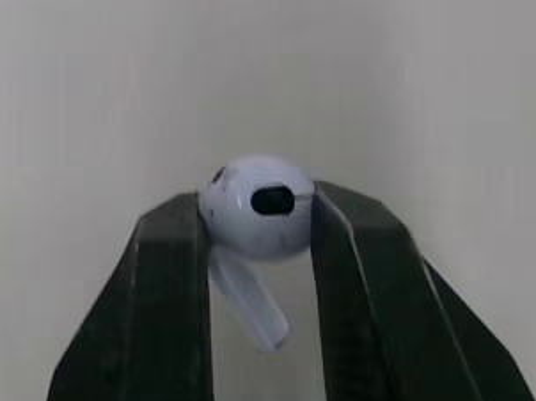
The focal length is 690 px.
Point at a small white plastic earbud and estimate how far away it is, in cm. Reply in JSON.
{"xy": [254, 204], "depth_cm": 9.3}
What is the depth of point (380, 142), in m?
0.14
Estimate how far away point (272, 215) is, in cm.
9.3
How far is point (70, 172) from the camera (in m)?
0.14
